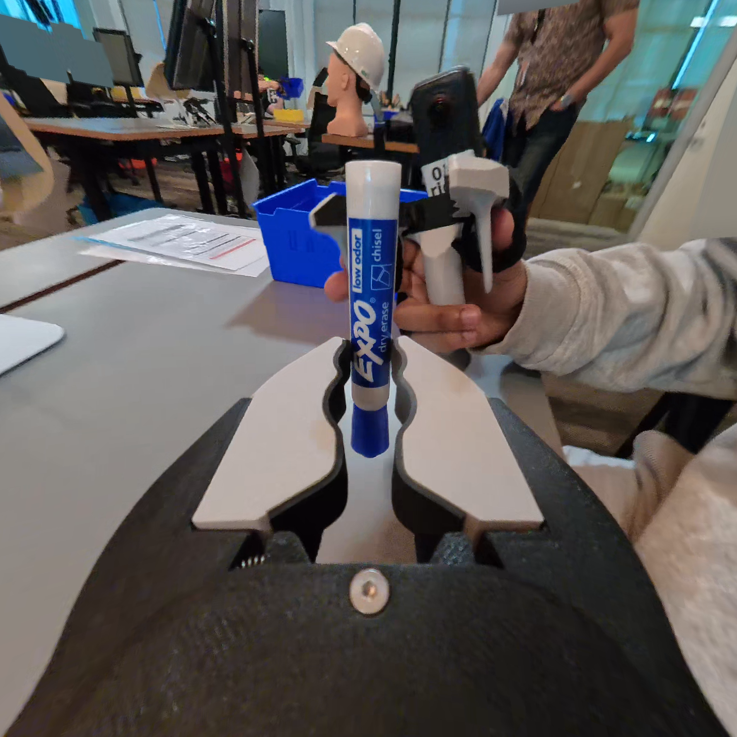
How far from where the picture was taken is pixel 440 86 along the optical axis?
22.0cm

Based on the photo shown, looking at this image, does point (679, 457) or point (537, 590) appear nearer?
point (537, 590)

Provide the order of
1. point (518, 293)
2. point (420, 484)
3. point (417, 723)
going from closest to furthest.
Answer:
point (417, 723)
point (420, 484)
point (518, 293)

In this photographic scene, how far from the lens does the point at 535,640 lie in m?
0.045

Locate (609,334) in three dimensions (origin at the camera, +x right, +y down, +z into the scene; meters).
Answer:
(0.216, -0.030, 0.293)

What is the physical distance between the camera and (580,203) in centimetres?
363.8

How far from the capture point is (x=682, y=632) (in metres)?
0.204

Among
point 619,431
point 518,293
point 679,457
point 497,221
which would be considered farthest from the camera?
point 619,431

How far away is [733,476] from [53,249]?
83.3cm

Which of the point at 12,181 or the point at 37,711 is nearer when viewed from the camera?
the point at 37,711

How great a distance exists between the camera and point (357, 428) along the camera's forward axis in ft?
0.504

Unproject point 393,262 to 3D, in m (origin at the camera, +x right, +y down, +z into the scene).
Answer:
(0.009, -0.037, 0.116)

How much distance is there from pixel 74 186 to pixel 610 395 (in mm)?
4098

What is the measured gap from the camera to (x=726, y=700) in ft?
0.587

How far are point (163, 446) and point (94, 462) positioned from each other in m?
0.042

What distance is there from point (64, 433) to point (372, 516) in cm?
23.7

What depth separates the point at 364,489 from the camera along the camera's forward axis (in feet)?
0.765

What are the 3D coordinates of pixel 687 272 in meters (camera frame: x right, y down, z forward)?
(0.289, -0.087, 0.294)

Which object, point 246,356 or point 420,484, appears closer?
point 420,484

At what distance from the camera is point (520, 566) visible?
0.056 metres

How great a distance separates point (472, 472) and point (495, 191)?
0.418ft

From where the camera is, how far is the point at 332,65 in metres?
1.433

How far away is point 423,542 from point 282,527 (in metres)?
0.163
